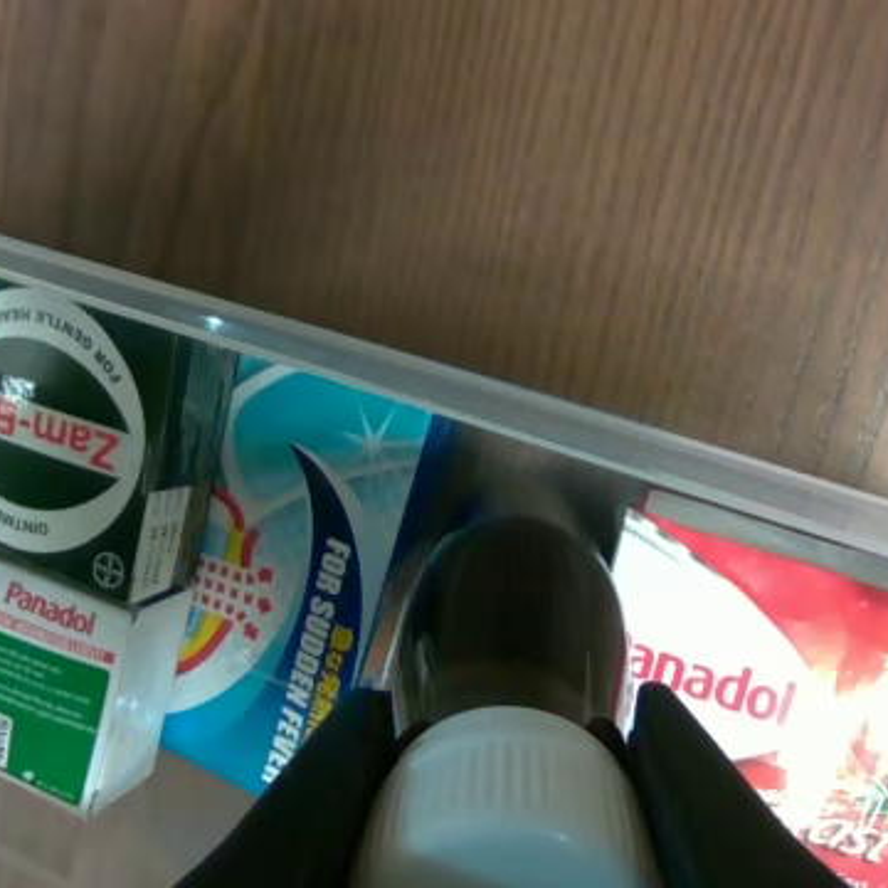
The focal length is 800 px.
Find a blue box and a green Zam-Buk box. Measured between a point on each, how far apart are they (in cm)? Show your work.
Blue box: pixel (329, 460), depth ≈ 18.1 cm
Green Zam-Buk box: pixel (72, 398), depth ≈ 16.6 cm
Gap across the image ≈ 5.2 cm
Depth gap = 18.1 − 16.6 = 1.5 cm
Total distance = √(gap across the image² + depth gap²) = √(5.2² + 1.5²) = 5.4 cm
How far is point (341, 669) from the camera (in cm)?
18.3
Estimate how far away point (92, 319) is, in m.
0.162
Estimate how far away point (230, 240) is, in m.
0.216
